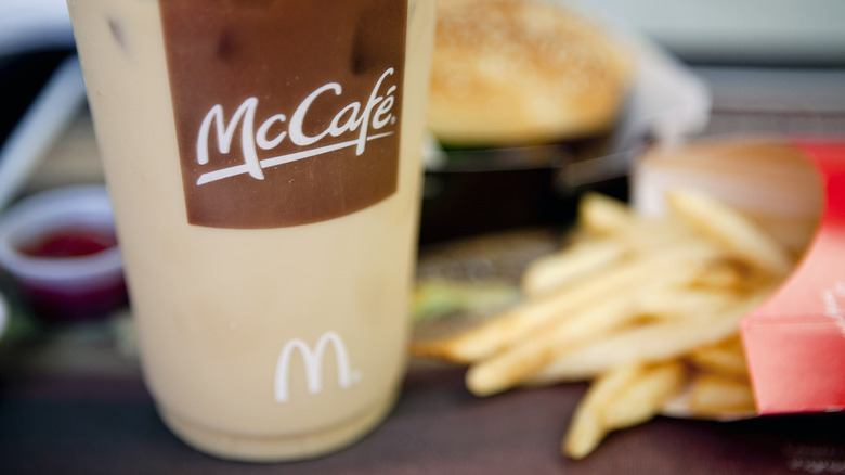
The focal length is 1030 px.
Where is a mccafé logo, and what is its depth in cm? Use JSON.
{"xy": [294, 130], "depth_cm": 21.7}
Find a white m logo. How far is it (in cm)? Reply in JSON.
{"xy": [312, 364], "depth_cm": 24.6}
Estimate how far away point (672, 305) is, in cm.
28.4
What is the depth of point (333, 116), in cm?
21.9
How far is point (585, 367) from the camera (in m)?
0.281
